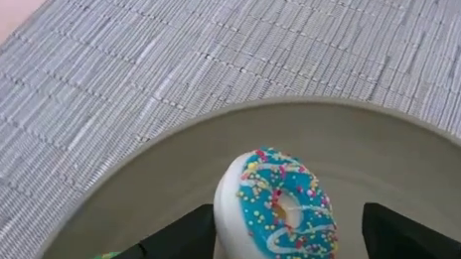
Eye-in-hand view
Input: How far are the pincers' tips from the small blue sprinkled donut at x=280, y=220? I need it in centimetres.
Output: 1.2cm
